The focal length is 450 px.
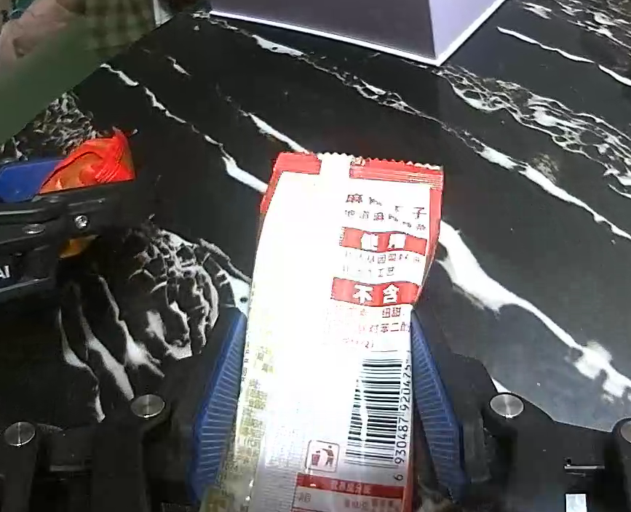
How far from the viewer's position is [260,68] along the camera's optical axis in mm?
271

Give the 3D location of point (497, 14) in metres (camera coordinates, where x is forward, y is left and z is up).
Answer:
(0.247, -0.121, 0.157)

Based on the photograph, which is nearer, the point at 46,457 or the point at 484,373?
the point at 46,457

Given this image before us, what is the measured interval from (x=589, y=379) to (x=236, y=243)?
0.152 m

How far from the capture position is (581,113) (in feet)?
0.613

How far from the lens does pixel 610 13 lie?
0.739ft

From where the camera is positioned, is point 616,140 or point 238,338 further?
point 616,140

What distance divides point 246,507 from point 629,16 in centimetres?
34.7

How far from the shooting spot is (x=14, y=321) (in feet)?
0.670

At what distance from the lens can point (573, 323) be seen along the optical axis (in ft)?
0.457

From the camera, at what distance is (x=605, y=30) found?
0.217 m

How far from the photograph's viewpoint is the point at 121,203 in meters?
0.159

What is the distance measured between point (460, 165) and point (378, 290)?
9.2 centimetres

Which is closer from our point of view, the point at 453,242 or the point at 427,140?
the point at 453,242

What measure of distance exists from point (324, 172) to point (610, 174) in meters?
0.128

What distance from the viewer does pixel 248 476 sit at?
103mm

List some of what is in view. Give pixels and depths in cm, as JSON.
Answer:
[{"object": "long red-and-white wrapper", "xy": [337, 359], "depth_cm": 11.8}]

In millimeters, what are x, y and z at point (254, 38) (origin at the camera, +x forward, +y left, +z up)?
(297, 46, 157)
